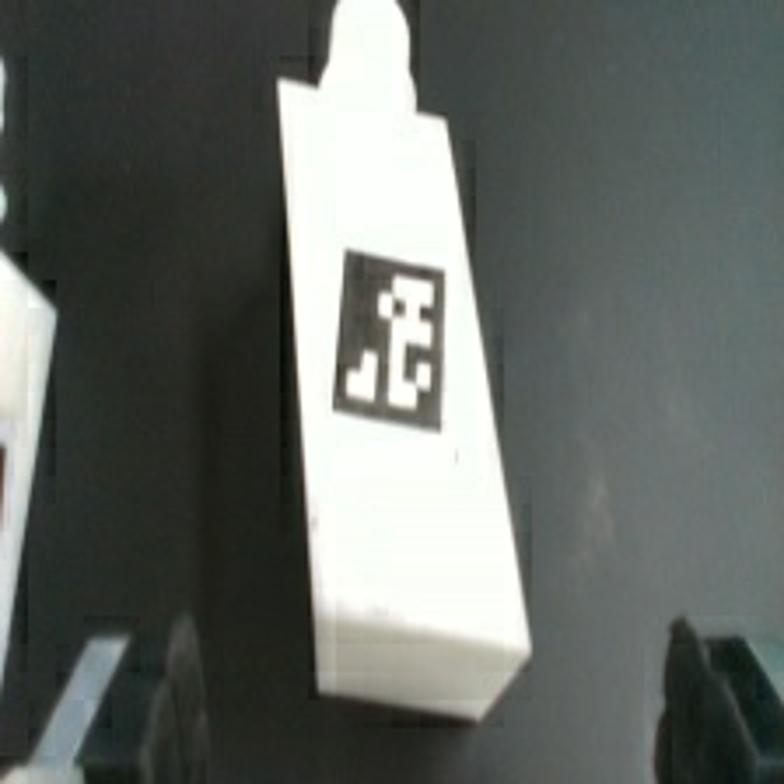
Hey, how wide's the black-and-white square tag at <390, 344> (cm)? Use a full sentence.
A gripper closing on the black-and-white square tag at <390, 344> needs an opening of about 1.9cm.
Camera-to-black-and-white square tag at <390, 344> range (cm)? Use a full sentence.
The range from the camera to the black-and-white square tag at <390, 344> is 10.1cm.
